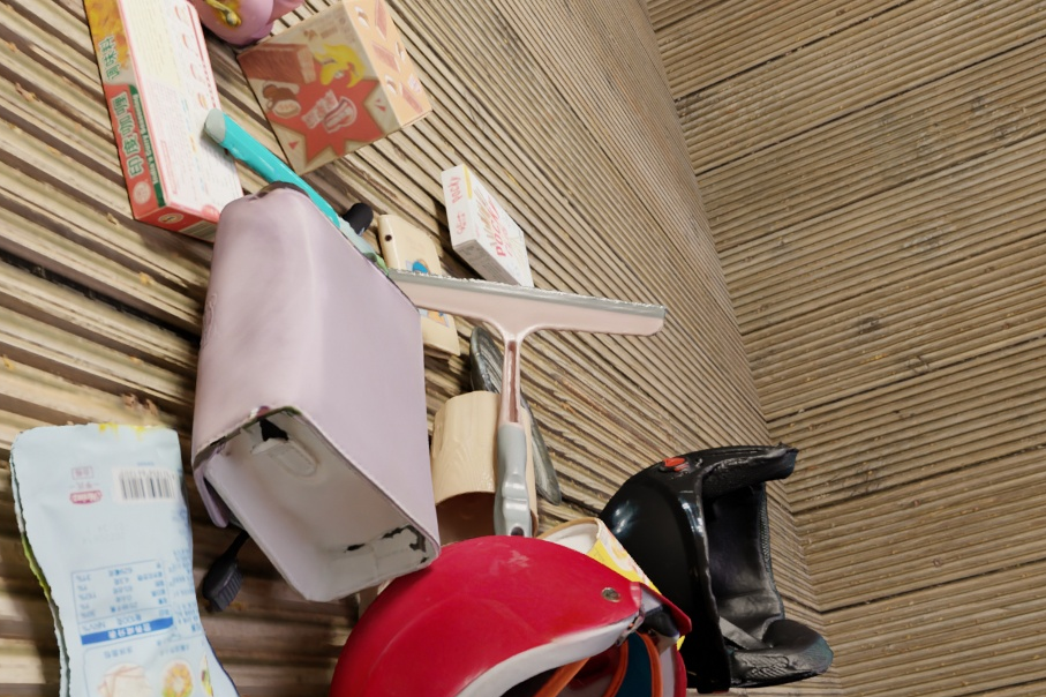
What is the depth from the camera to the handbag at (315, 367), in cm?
58.3
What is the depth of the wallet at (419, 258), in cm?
89.2
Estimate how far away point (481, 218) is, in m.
1.036
